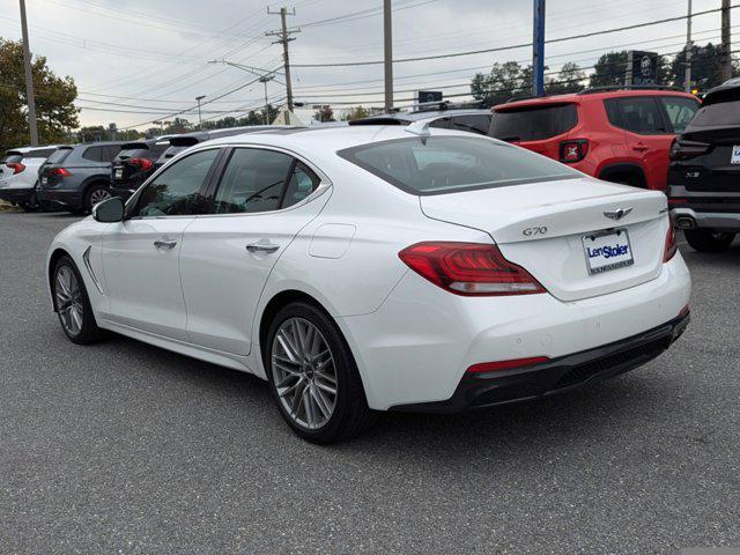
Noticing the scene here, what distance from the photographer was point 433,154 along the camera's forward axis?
4.04 m

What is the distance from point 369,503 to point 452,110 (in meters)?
10.3

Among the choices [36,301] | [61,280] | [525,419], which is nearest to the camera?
[525,419]

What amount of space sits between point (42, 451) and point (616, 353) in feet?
9.29

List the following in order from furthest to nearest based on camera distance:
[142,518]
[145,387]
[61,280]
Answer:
[61,280] > [145,387] > [142,518]

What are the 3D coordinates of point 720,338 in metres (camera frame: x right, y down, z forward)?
(2.41, 0.42, 5.22)

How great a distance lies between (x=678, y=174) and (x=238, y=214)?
5325 millimetres

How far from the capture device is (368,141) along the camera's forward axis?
4.07 metres

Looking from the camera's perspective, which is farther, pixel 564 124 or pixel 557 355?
pixel 564 124

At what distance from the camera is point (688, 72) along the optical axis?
134 ft

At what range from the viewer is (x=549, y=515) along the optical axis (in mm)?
2926

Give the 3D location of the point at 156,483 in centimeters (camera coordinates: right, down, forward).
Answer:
(-95, 92, 339)

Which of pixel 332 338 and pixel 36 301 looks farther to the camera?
pixel 36 301

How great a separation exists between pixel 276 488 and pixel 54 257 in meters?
3.71

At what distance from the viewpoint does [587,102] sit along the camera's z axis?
29.1 feet

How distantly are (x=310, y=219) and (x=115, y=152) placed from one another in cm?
1693

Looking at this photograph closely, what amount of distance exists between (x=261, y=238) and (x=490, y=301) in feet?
4.51

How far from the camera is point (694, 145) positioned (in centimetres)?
761

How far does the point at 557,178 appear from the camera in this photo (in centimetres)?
400

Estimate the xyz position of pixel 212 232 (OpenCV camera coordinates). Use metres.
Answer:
(-0.89, -0.25, 4.27)

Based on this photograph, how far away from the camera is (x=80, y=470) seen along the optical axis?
11.7ft

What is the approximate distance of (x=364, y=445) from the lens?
3.68m

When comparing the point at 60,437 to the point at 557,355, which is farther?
the point at 60,437
